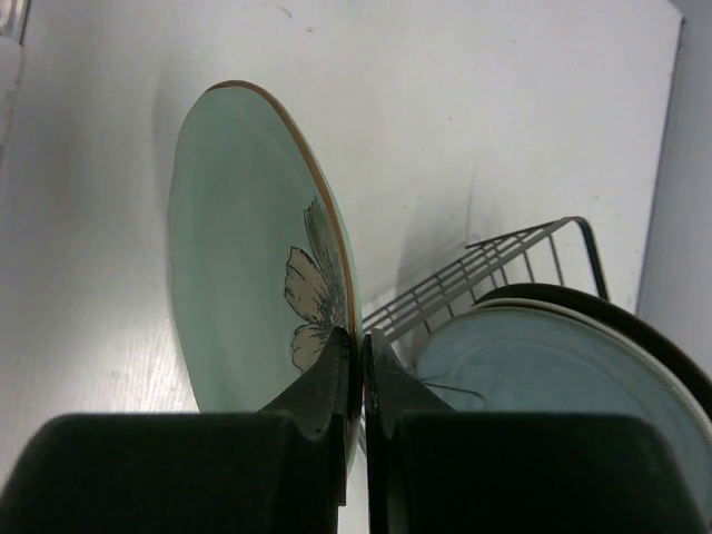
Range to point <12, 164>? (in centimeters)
Around 25.3 cm
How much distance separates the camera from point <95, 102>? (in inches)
Around 10.5 in
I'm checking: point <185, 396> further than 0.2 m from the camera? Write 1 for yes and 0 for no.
1
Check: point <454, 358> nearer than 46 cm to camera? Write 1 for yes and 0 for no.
1
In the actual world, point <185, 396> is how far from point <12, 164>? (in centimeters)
Around 18.1 cm
